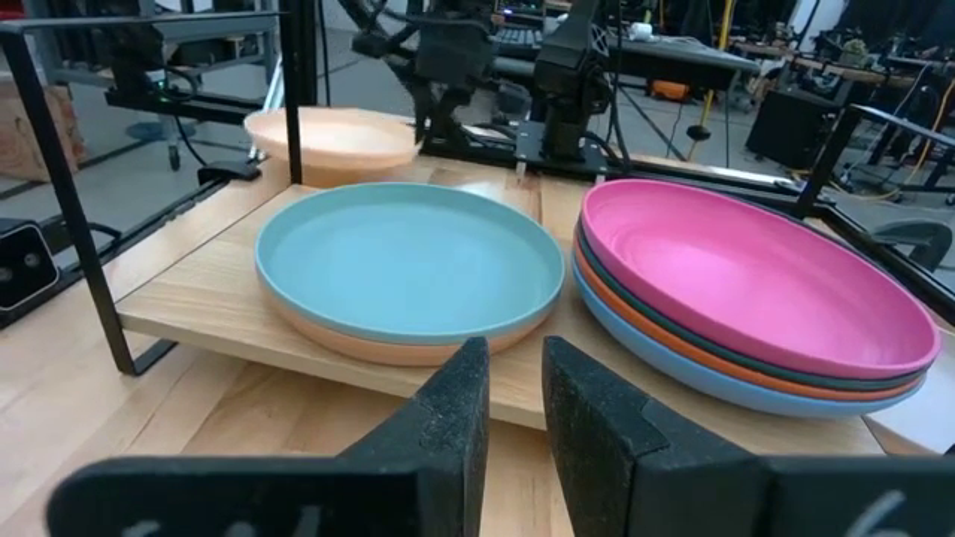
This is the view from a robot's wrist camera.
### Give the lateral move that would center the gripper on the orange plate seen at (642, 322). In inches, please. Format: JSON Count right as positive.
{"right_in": 2.7}

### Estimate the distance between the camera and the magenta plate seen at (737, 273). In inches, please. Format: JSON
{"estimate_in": 12.9}

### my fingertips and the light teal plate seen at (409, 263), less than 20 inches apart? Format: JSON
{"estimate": true}

